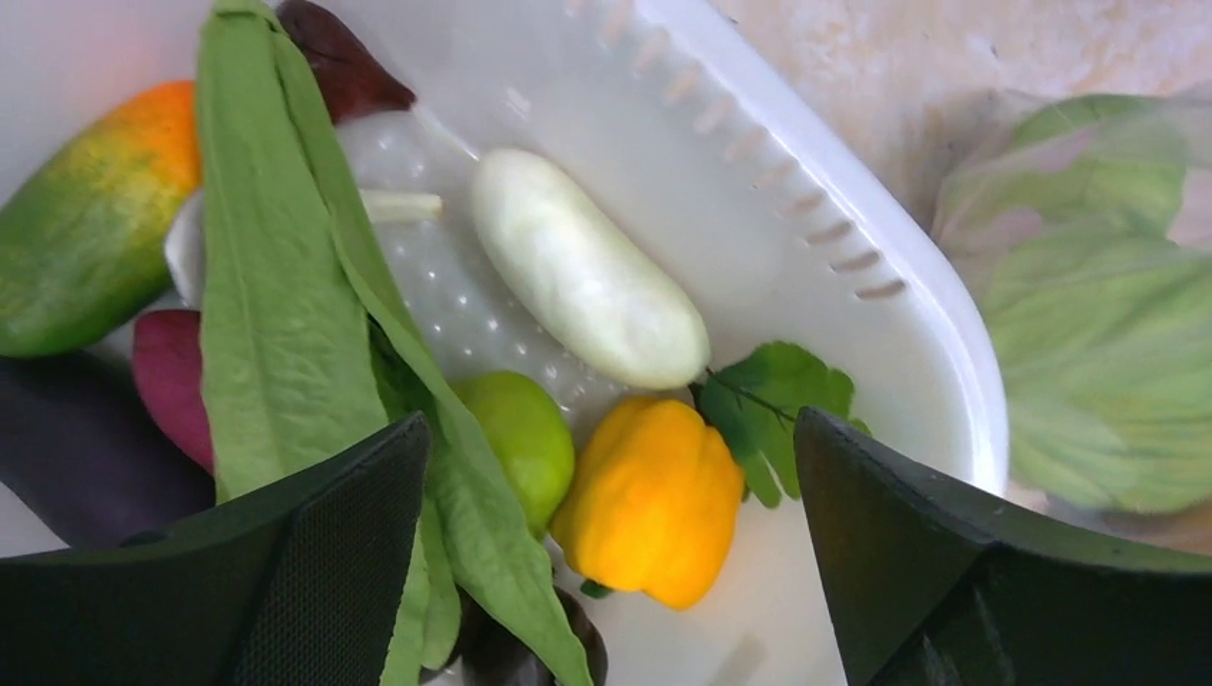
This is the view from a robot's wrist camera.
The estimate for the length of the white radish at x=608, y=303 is one hundred twenty-three millimetres.
